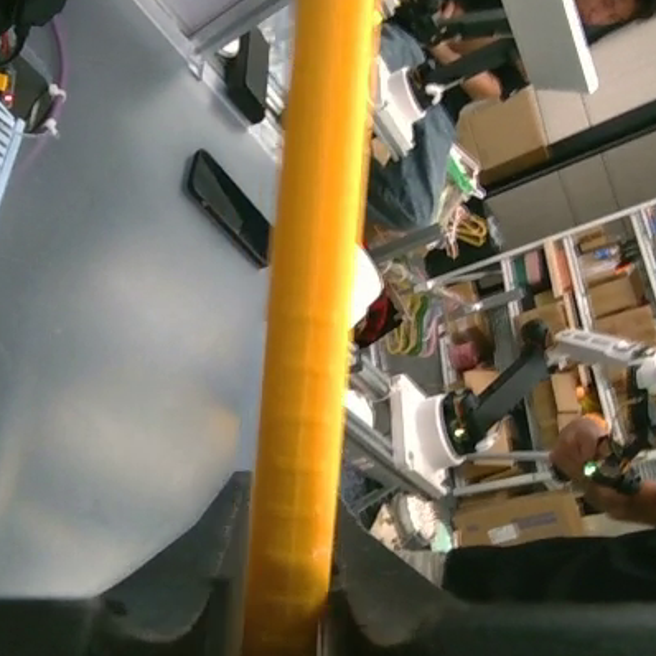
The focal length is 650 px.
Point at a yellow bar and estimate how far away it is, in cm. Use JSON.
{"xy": [327, 117], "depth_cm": 8.1}
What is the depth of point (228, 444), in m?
0.655
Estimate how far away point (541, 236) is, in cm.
449.7
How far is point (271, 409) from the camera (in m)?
0.084
